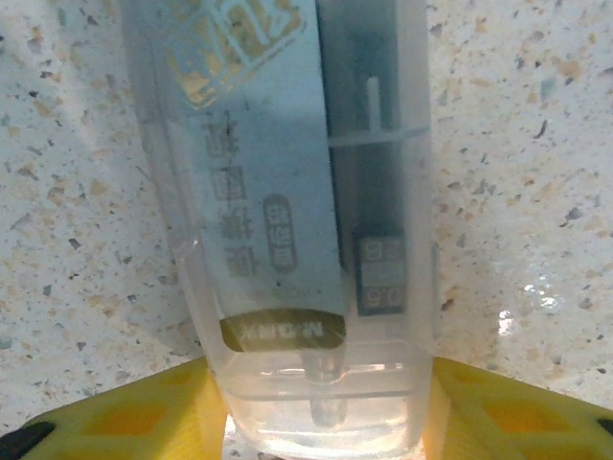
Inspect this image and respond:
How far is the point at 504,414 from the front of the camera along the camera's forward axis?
0.07m

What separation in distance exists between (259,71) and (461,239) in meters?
0.05

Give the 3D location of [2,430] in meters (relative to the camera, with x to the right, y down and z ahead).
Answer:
(-0.081, 0.053, 0.110)

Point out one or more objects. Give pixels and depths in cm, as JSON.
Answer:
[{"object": "supply box", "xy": [303, 212], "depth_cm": 6.4}]

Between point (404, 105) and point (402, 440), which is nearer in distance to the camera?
point (404, 105)

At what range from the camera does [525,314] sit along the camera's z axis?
0.09 meters

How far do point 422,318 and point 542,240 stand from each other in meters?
0.03

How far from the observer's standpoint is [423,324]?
0.247 feet

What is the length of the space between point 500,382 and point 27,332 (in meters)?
0.11

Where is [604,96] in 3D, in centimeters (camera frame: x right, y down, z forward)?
(5.3, -2.4, 7.0)

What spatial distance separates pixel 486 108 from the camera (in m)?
0.07

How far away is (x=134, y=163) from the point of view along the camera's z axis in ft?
0.27

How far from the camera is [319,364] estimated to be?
0.247 feet

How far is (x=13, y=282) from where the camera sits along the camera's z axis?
0.310 ft

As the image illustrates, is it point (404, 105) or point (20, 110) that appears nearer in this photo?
point (404, 105)

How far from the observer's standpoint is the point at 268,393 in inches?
3.16
